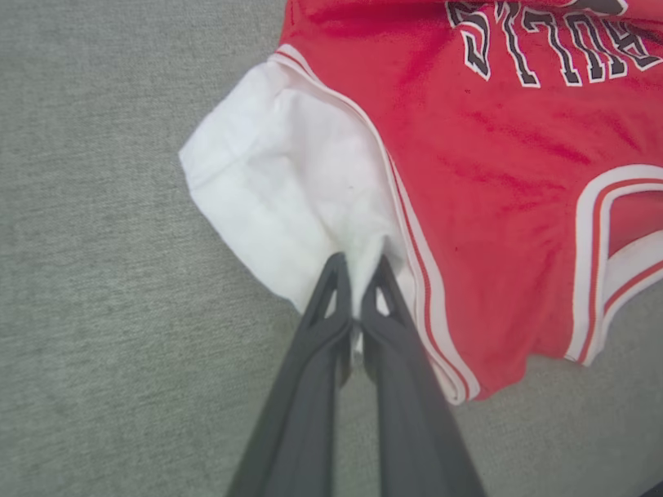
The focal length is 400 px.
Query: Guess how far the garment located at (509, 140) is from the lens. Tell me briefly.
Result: 19.4 centimeters or so.
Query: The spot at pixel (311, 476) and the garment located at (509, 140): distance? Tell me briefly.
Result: Around 18.8 centimeters.
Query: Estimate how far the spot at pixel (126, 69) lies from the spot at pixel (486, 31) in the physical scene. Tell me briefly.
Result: 18.1 centimeters or so.
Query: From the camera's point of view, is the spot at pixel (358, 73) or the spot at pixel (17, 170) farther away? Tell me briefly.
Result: The spot at pixel (358, 73) is the more distant one.
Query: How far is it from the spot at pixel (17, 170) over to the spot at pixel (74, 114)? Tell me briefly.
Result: Around 3.0 centimeters, point to point.
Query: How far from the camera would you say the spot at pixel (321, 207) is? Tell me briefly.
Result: The depth is 12.7 centimeters.
